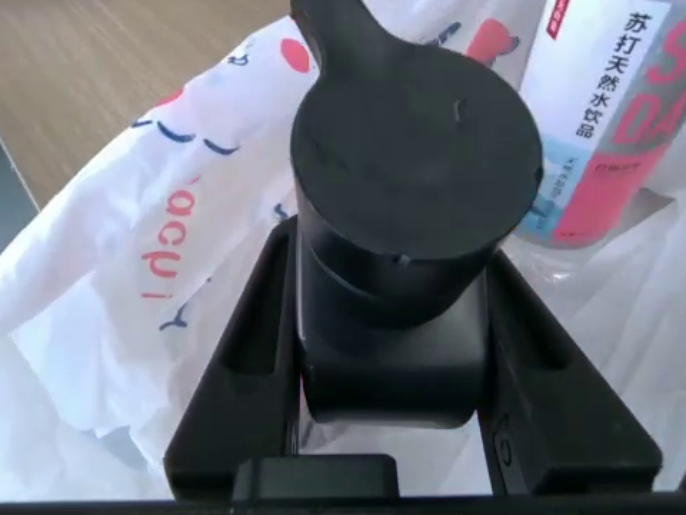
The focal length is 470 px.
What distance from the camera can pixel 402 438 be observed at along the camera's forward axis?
198 mm

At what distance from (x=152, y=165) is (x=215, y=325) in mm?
121

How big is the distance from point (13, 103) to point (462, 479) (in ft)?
1.351

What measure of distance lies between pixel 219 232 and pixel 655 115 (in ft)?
0.537

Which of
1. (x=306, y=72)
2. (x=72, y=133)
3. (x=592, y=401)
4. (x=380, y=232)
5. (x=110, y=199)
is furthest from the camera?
(x=72, y=133)

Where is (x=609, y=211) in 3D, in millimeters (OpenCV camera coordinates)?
(106, -19, 188)

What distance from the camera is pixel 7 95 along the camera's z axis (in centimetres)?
36.9

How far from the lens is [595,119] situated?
151 mm

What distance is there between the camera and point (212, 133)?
119 mm

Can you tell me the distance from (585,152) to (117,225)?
149 millimetres

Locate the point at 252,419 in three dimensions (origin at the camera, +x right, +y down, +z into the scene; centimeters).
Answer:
(-1.5, 2.6, 7.5)

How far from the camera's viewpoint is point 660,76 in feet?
0.443

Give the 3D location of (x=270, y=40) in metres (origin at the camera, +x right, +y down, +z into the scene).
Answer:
(-0.022, -0.067, 0.144)

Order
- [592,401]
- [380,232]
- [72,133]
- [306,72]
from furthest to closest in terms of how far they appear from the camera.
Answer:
[72,133] > [306,72] > [592,401] > [380,232]

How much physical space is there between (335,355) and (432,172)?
0.040 metres

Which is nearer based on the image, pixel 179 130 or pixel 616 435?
pixel 616 435

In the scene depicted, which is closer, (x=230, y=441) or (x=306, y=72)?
(x=230, y=441)

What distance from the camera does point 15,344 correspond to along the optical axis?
108mm

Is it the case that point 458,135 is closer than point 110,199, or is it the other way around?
point 458,135

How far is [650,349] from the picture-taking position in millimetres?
186

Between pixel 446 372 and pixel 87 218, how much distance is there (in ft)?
0.283

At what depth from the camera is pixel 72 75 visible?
0.378 m

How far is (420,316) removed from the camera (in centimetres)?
7.9
